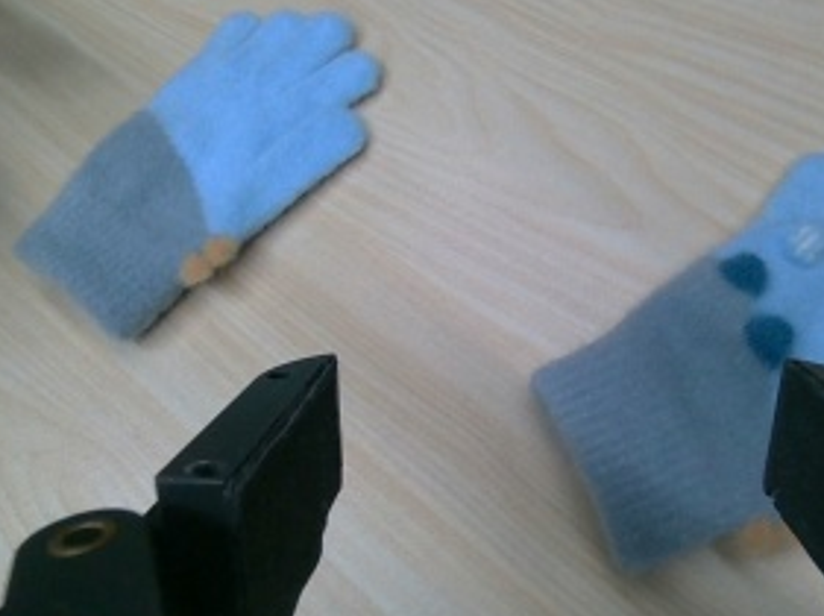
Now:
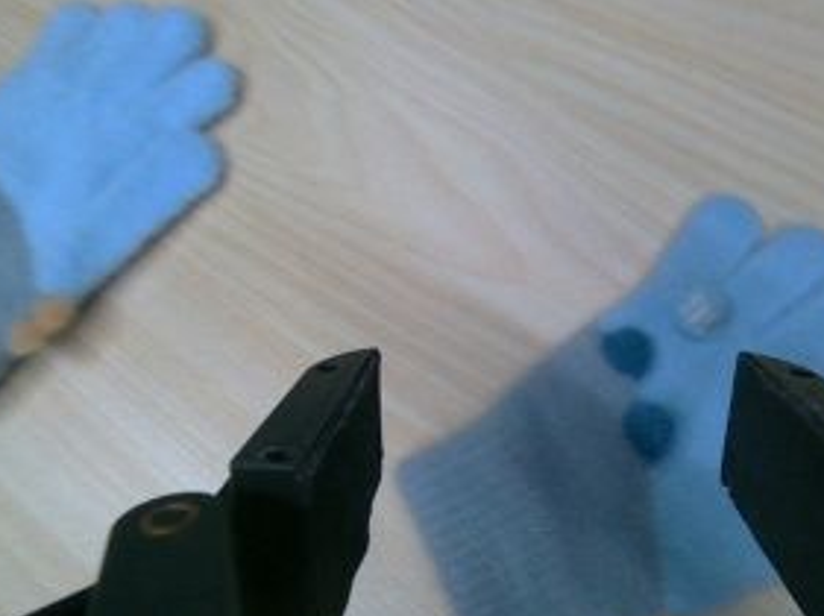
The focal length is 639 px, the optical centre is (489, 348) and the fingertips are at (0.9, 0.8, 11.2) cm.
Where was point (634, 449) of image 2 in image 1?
[756, 354]
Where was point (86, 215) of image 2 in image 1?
[249, 173]
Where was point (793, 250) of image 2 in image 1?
out of view
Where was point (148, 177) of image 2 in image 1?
[302, 144]
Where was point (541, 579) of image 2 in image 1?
[675, 467]
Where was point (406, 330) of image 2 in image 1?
[532, 268]
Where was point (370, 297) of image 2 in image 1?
[499, 242]
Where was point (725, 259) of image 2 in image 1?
out of view
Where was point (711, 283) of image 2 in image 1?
[815, 220]
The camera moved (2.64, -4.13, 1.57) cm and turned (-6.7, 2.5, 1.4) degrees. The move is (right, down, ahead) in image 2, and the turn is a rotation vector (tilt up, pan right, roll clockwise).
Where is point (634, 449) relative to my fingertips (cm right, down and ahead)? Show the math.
Match in image 1: (756, 354)
Lens distortion: small
With the camera's turn undone = (756, 354) rotated by (6.7, -2.5, -1.4) degrees = (725, 273)
Shift in y = 273 - 449 = -176 px
Pixels from centre = 273 - 348 = -75 px
Depth = (focal length × move down - pixels from centre × move ahead) / shift = (639 × (-4.13) - (-75) × 1.57) / (-176) = (-2639.07 - (-117.75)) / (-176) = -2521.32 / (-176) = 14.3 cm
Right of the camera = (x - centre x) × depth / focal length = (634 - 489) × 14.3 / 639 = 3.2 cm
Down from the camera = (y - centre y) × depth / focal length = (449 - 348) × 14.3 / 639 = 2.3 cm
From the fingertips = (right, down, depth) - fingertips = (3.2, 2.3, 14.3) - (0.9, 0.8, 11.2) = (2.3, 1.5, 3.1) cm
Would the fingertips close on that exact spot? no
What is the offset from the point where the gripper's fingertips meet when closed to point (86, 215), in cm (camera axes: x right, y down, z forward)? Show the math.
Match in image 1: (249, 173)
Lens distortion: small
With the camera's turn undone = (249, 173) rotated by (6.7, -2.5, -1.4) degrees = (201, 92)
Shift in y = 92 - 215 = -123 px
Pixels from centre = 92 - 348 = -256 px
Depth = (focal length × move down - pixels from centre × move ahead) / shift = (639 × (-4.13) - (-256) × 1.57) / (-123) = (-2639.07 - (-401.92)) / (-123) = -2237.15 / (-123) = 18.2 cm
Right of the camera = (x - centre x) × depth / focal length = (86 - 489) × 18.2 / 639 = -11.5 cm
Down from the camera = (y - centre y) × depth / focal length = (215 - 348) × 18.2 / 639 = -3.8 cm
From the fingertips = (right, down, depth) - fingertips = (-11.5, -3.8, 18.2) - (0.9, 0.8, 11.2) = (-12.4, -4.6, 7.0) cm
Would the fingertips close on that exact spot? no
